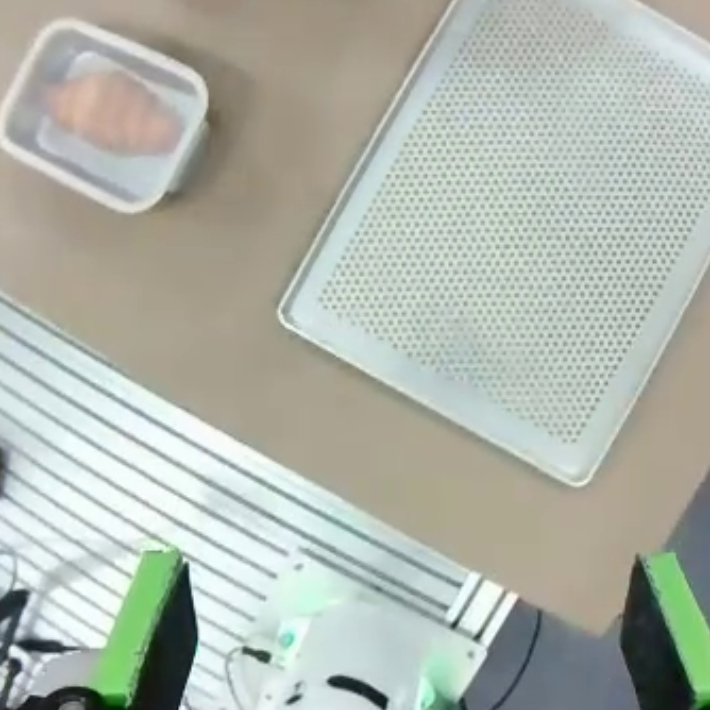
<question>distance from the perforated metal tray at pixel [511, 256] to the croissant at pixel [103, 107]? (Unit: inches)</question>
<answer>15.1 in</answer>
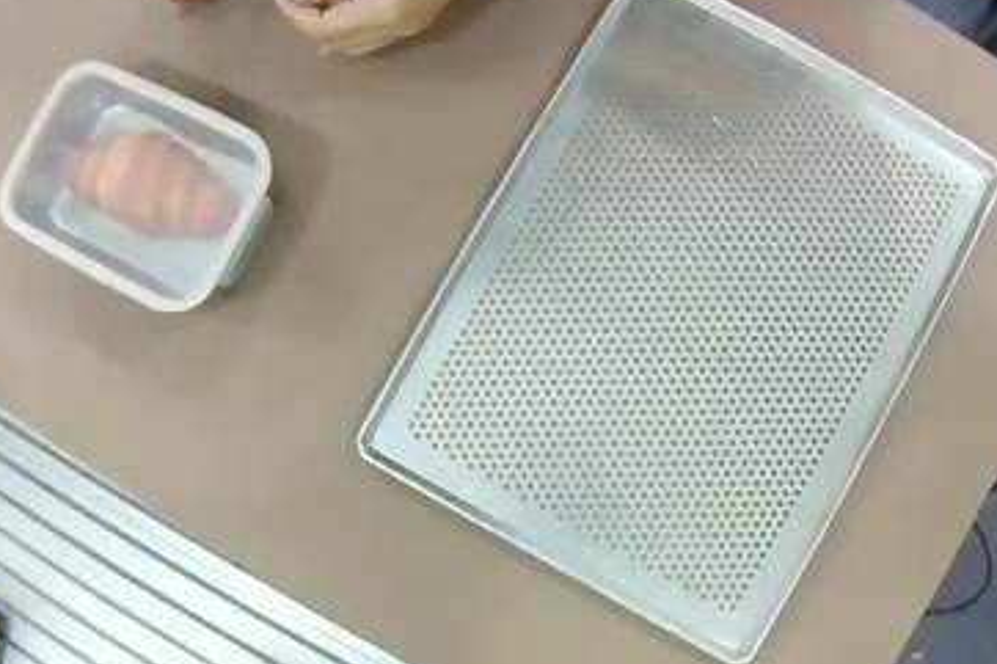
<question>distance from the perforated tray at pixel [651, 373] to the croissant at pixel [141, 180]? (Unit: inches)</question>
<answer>14.8 in</answer>
